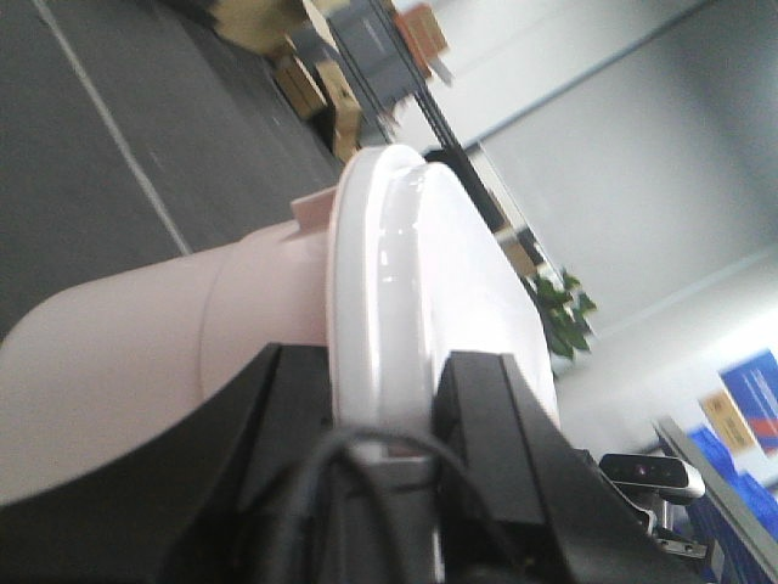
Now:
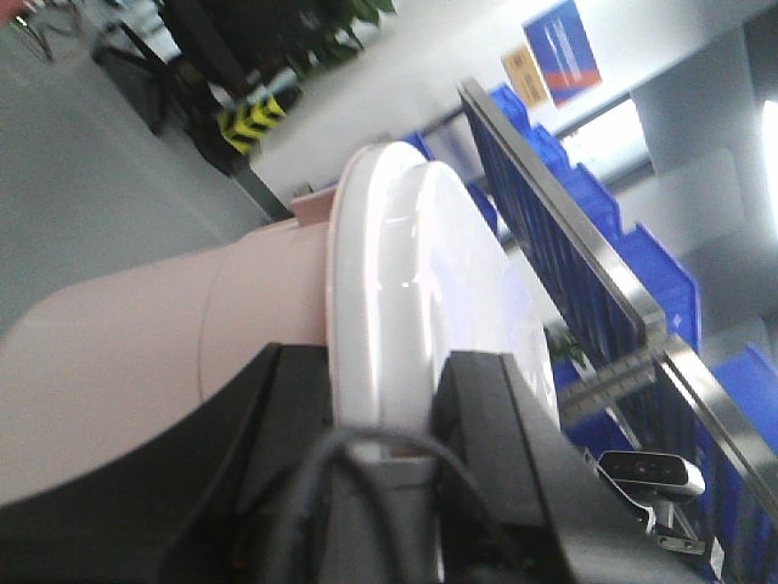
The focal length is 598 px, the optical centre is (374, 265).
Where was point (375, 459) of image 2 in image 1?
[375, 458]
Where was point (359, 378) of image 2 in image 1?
[359, 378]
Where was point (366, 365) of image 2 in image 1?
[366, 364]
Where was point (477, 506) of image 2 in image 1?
on the gripper
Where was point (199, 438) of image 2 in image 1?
on the gripper
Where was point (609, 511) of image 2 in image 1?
on the gripper
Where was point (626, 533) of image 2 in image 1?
on the gripper
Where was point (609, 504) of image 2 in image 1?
on the gripper
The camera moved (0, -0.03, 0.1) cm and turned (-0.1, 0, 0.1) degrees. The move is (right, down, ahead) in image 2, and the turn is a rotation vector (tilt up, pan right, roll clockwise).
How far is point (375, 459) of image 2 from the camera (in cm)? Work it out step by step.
Match in image 1: (375, 458)
Lens distortion: small
Corrected for the turn = (375, 458) rotated by (0.1, 0, -0.1) degrees = (375, 457)
Parallax in y = 457 − 459 = -2 px, too small to triangulate
Depth by eye ≈ 10.4 cm
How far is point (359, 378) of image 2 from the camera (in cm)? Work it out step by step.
Match in image 1: (359, 378)
Lens distortion: small
Corrected for the turn = (359, 378) rotated by (0.1, 0, -0.1) degrees = (359, 377)
Parallax in y = 377 − 378 = -1 px, too small to triangulate
Depth by eye ≈ 10.9 cm
